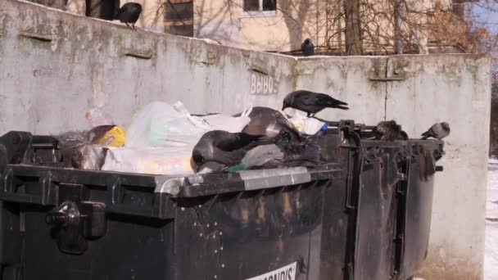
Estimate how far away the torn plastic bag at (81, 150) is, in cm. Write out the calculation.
Edges: (58, 149), (106, 149)
Actual size ≈ 23.4 cm
Size in the image = 106 − 58 = 48 px
Focal length ≈ 1260 px
Depth = focal length × actual size ÷ size in the image = 1260 × 23.4 ÷ 48 = 614.2 cm
